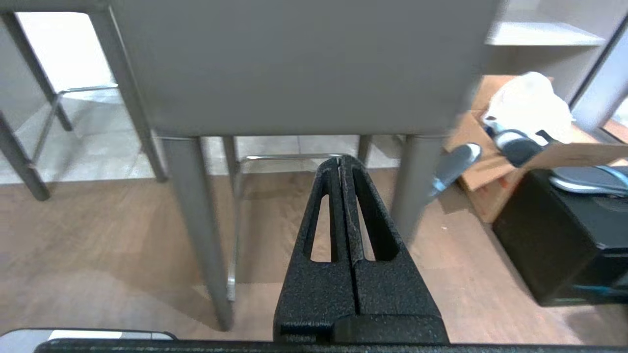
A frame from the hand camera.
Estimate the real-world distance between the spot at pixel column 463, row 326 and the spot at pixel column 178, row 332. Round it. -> 0.66 m
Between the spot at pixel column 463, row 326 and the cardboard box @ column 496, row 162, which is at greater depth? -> The cardboard box @ column 496, row 162
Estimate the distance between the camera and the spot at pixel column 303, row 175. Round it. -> 1.11 m
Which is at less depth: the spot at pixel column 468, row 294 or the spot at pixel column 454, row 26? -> The spot at pixel column 454, row 26
